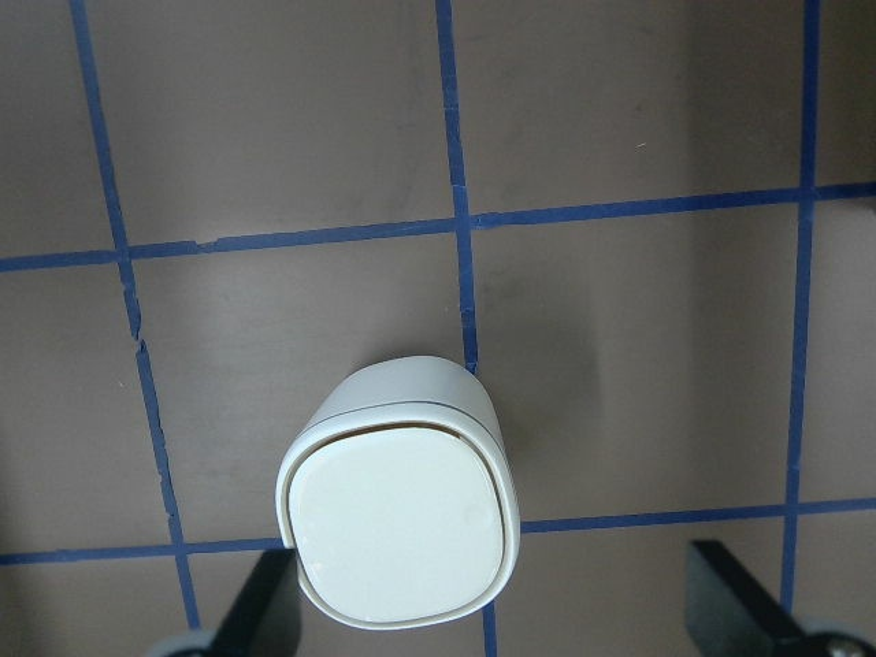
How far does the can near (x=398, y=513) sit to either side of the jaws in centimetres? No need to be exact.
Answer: left: 4
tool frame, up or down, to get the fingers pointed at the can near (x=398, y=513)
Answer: down
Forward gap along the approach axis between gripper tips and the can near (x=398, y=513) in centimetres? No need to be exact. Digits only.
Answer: 18
